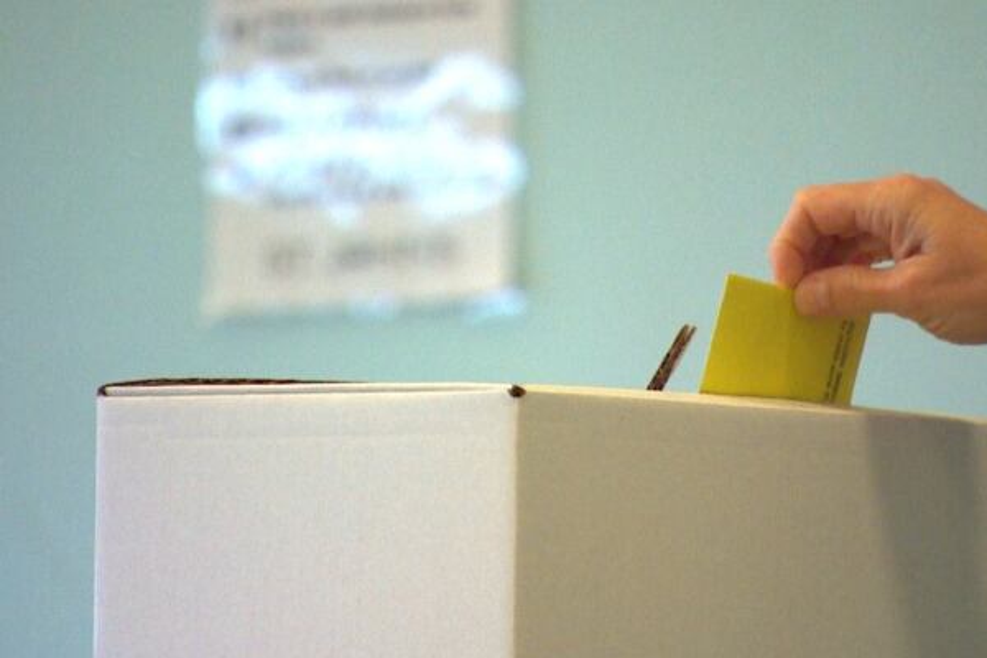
> If I'm looking through this camera, how far away is the yellow paper slip located at <780, 347>? Report lengths in cm. A rough figure will do. Write numbers in words.
one hundred eight centimetres
